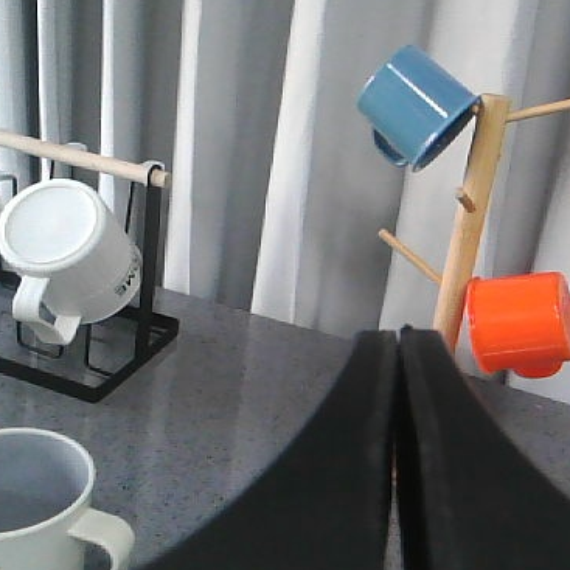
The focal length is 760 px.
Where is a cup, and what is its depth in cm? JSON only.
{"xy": [78, 264], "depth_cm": 54.7}
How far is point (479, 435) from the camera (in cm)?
8.1
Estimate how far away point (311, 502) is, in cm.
7.0
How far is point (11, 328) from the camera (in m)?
0.67
